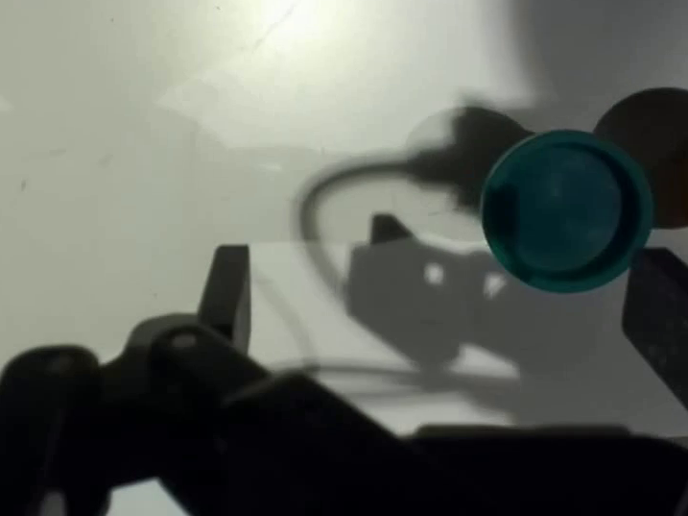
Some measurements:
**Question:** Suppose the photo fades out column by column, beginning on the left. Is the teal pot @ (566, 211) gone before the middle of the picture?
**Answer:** no

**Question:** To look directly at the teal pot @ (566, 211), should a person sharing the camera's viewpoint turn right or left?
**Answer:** right

